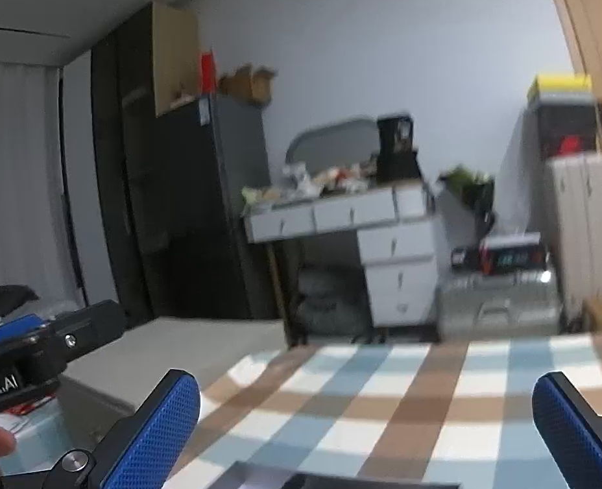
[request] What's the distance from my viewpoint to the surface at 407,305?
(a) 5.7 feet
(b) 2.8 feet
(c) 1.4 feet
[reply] (a)
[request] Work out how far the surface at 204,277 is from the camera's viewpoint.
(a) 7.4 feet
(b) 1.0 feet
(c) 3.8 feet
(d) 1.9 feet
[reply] (a)
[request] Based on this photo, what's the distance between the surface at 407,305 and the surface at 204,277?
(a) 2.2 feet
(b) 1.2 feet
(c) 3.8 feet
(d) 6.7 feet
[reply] (c)
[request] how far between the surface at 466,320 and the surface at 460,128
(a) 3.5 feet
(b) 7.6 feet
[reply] (a)
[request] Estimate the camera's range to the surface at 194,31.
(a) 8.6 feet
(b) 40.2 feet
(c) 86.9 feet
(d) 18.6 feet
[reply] (a)
